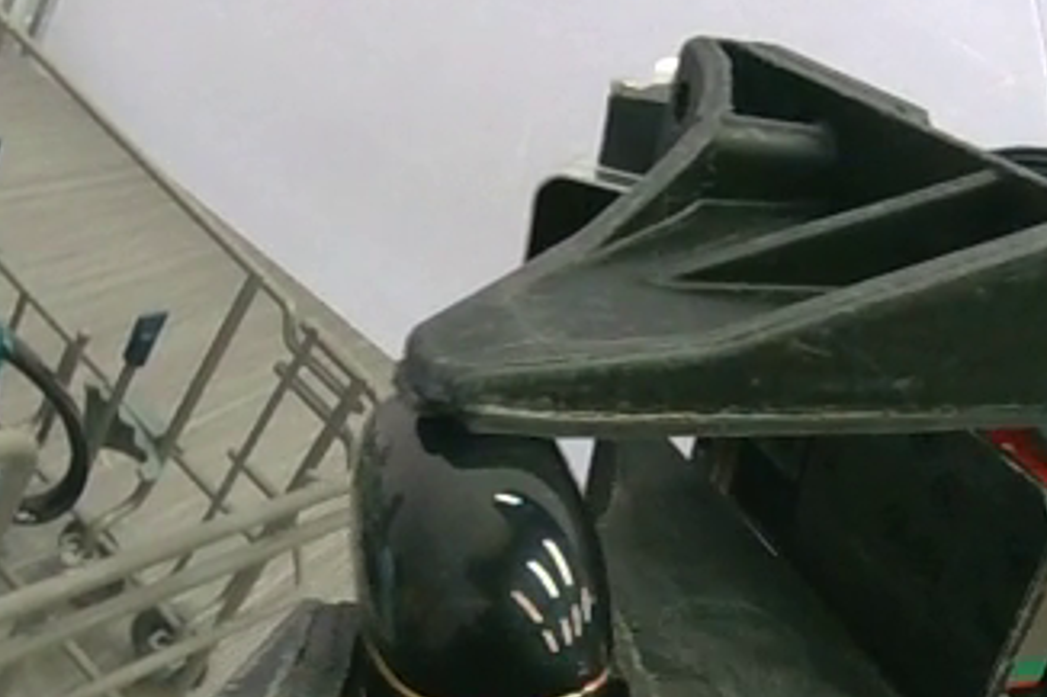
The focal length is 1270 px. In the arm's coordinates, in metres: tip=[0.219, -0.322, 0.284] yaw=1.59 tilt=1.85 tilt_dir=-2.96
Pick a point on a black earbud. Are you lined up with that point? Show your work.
Black earbud: pixel (480, 570)
Spot straight below the gripper: (479, 642)
Gap right in the image ≈ -0.014 m
Gap up in the image ≈ -0.027 m (measured parallel to the ground, though from here the point appears above the landing spot)
Image right, in the arm's axes = (cos(yaw), sin(yaw)) = (cos(1.59), sin(1.59)) = (-0.019, 1.000)
Image up, in the arm's axes = (-sin(yaw), cos(yaw)) = (-1.000, -0.019)
Move = gap right × image right + gap up × image up = -0.014 × (-0.019, 1.000) + (-0.027) × (-1.000, -0.019) = (0.027, -0.013) m
New position = tip + move = (0.219, -0.322) + (0.027, -0.013) = (0.246, -0.335) m
Distance to move = √(0.027² + (-0.013)²) = 0.030 m
Lined up (within 0.02 m)? 0.030 ≥ 0.02, so no
